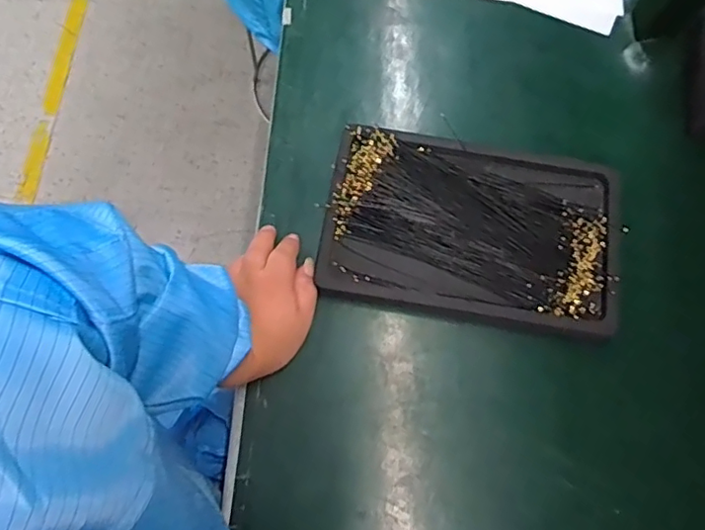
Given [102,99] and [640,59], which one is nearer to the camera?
[640,59]

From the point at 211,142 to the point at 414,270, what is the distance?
40.52 inches

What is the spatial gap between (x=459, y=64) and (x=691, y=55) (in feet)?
0.75

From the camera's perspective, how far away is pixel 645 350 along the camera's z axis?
0.48 meters

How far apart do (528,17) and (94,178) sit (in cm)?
110.3

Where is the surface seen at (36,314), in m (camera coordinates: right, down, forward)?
(-0.128, 0.020, 0.230)

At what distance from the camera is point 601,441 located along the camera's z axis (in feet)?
1.48

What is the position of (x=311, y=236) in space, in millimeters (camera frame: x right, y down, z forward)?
(-35, -24, 484)

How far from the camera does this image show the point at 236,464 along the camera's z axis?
43.3 centimetres

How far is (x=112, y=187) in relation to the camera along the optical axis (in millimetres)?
1342

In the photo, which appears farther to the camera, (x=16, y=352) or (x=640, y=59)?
(x=640, y=59)

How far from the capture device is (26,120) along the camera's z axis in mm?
1426

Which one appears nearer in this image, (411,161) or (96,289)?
(96,289)

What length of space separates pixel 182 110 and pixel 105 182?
0.835 feet

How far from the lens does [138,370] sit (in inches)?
13.96

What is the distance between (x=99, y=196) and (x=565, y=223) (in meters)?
1.15

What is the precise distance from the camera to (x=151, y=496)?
0.24 metres

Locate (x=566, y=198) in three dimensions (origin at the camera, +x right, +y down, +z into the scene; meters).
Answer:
(0.188, -0.059, 0.499)

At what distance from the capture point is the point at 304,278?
461mm

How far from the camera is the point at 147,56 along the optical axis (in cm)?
144.8

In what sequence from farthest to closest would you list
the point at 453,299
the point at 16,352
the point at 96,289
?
1. the point at 453,299
2. the point at 96,289
3. the point at 16,352

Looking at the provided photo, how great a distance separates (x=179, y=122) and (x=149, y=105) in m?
0.09

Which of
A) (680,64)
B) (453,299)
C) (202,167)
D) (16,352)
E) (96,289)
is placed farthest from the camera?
(202,167)
